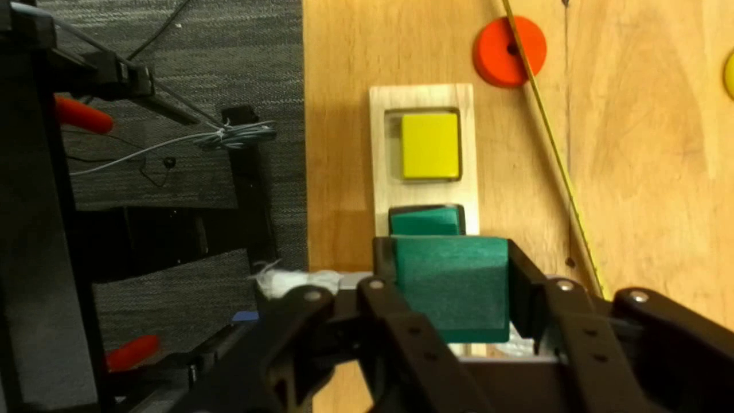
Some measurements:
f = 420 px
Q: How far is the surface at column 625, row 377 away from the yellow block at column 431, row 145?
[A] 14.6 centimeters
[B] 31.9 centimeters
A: A
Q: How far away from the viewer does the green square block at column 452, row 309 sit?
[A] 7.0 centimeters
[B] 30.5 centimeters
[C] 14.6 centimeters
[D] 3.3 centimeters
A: C
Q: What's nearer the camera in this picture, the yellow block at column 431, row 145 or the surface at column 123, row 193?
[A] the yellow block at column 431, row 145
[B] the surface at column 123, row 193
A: A
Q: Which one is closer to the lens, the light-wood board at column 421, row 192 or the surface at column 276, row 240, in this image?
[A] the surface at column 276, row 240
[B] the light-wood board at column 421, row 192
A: B
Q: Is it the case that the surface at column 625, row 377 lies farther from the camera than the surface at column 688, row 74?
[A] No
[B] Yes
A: A
